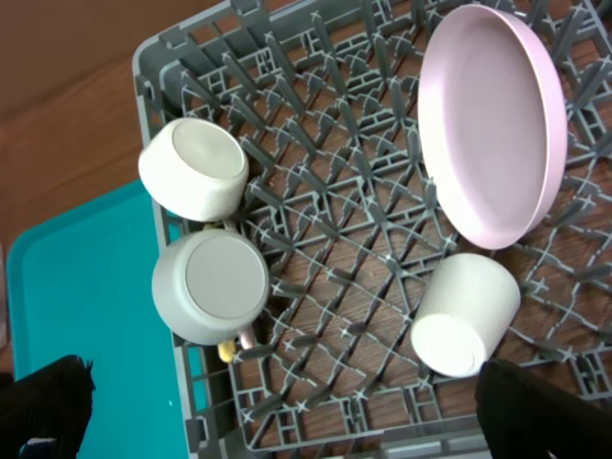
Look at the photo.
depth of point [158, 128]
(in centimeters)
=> 47.5
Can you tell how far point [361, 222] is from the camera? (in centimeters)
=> 45.9
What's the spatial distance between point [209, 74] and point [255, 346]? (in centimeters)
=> 35.5
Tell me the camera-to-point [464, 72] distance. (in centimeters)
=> 35.8
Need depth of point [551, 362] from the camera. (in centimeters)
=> 38.3
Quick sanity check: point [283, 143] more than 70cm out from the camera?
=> Nope.
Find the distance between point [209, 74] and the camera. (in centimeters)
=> 54.2
